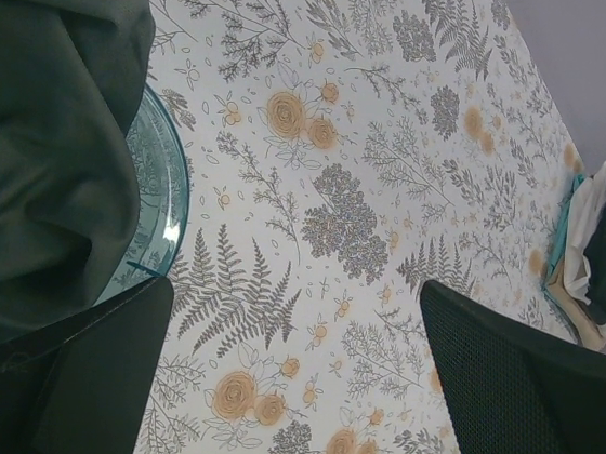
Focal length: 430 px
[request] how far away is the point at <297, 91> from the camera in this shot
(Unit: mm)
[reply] 369 mm
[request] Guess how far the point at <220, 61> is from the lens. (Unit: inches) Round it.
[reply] 13 in
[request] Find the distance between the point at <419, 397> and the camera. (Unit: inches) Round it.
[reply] 19 in
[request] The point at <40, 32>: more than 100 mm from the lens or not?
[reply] Yes
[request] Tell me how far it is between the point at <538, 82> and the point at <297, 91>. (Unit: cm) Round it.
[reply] 46 cm
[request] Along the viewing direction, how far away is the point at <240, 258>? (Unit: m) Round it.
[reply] 0.34 m
